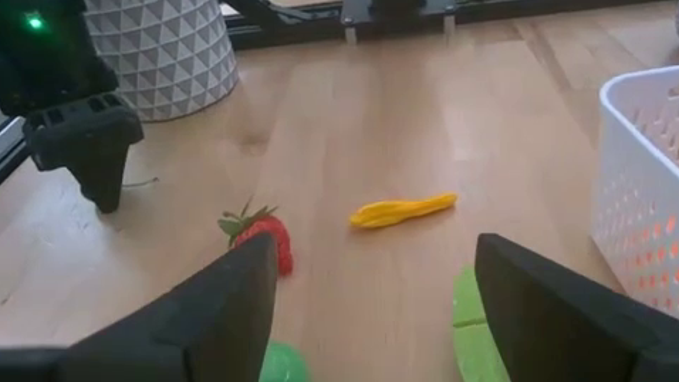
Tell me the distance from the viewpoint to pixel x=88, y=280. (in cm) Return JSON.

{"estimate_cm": 29}

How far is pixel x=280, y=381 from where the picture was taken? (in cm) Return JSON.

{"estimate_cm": 19}

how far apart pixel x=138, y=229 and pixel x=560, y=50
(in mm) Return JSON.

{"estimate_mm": 396}

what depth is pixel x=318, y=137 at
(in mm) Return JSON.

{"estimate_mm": 373}

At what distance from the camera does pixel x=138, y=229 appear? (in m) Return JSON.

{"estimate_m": 0.32}

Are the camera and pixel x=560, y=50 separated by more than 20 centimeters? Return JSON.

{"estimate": true}

